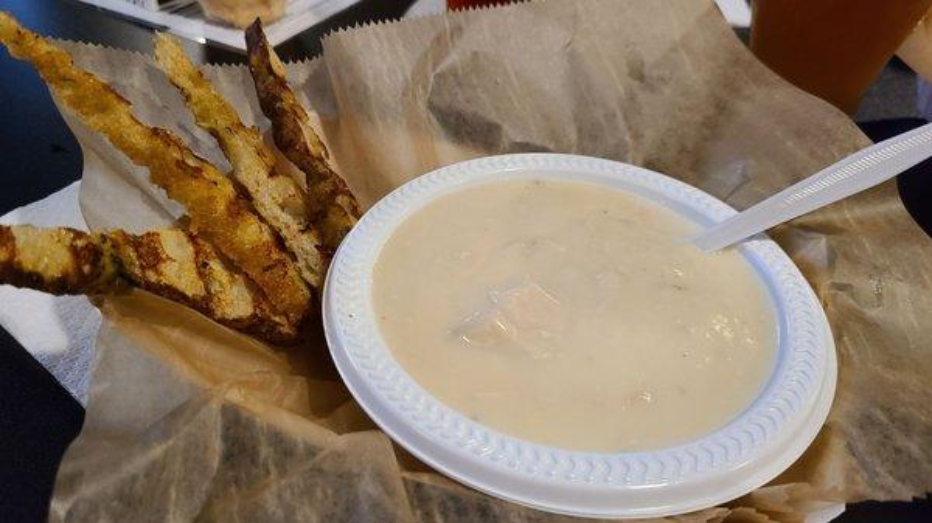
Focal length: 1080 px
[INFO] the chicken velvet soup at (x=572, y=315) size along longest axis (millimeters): 115
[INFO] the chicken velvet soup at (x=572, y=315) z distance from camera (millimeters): 306
